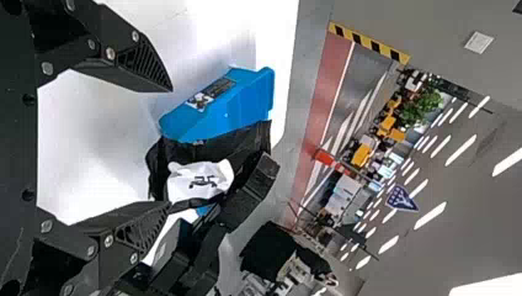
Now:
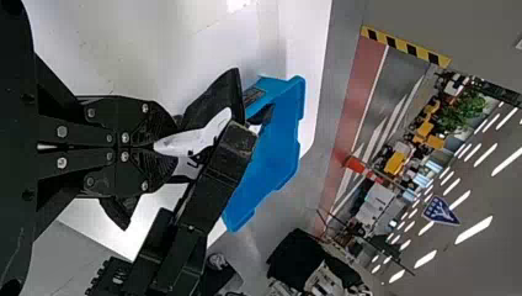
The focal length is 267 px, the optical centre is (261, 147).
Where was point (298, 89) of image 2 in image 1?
[267, 79]
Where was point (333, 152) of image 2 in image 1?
[302, 146]
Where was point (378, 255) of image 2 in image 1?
[346, 244]
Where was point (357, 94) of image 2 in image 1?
[325, 89]
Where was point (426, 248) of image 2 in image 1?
[389, 234]
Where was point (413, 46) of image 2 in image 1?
[376, 43]
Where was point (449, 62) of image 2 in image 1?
[409, 59]
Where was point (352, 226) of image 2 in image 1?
[322, 217]
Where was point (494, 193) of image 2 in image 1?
[447, 181]
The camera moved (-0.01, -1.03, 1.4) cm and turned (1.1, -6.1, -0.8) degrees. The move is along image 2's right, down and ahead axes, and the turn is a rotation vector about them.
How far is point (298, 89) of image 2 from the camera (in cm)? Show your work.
In image 1: (267, 79)
Lens distortion: small
Corrected for the turn = (267, 79) rotated by (-1.1, 6.1, 0.8) degrees = (296, 84)
Disparity in y = 84 - 89 = -5 px, too small to triangulate
Depth ≈ 47.9 cm
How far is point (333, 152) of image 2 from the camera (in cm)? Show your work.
In image 1: (302, 146)
Lens distortion: small
Corrected for the turn = (302, 146) rotated by (-1.1, 6.1, 0.8) degrees = (332, 152)
Disparity in x = 332 - 333 = -1 px, too small to triangulate
Depth ≈ 400.4 cm
